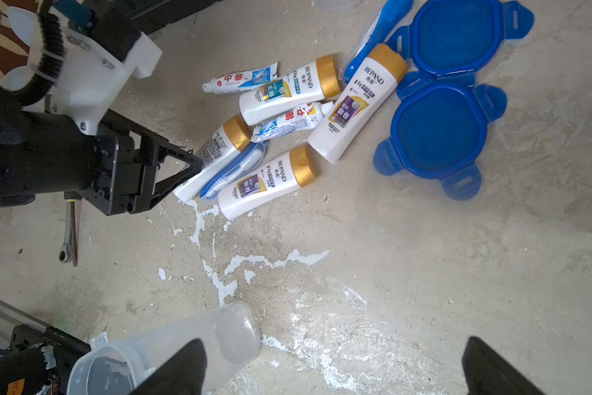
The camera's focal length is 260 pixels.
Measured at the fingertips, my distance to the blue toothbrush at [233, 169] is 26.4 cm.
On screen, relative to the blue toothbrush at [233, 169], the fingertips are lower.
